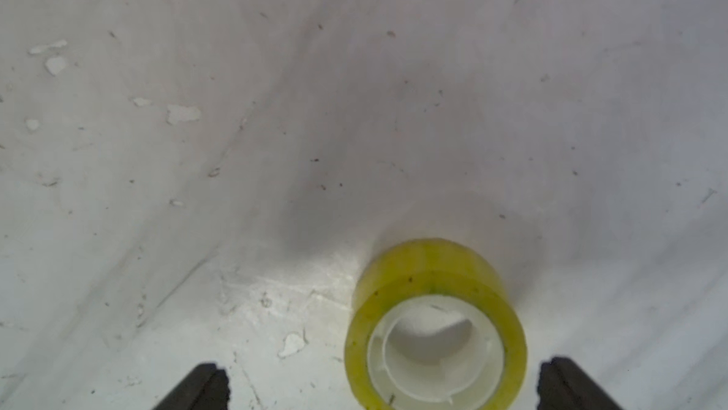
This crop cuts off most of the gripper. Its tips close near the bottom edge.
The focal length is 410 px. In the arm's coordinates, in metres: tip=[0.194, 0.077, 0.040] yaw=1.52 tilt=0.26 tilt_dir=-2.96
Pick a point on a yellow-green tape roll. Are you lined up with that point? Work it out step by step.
Yellow-green tape roll: at (434, 338)
Spot straight below the gripper: (384, 344)
Offset right in the image ≈ 0.014 m
Offset up in the image ≈ -0.008 m
Image right, in the arm's axes = (cos(yaw), sin(yaw)) = (cos(1.52), sin(1.52)) = (0.051, 0.999)
Image up, in the arm's axes = (-sin(yaw), cos(yaw)) = (-0.999, 0.051)
Move = offset right × image right + offset up × image up = 0.014 × (0.051, 0.999) + (-0.008) × (-0.999, 0.051) = (0.009, 0.014) m
New position = tip + move = (0.194, 0.077) + (0.009, 0.014) = (0.203, 0.091) m
Distance to move = √(0.009² + 0.014²) = 0.017 m
Lined up (within 0.02 m)? 0.017 < 0.02, so yes
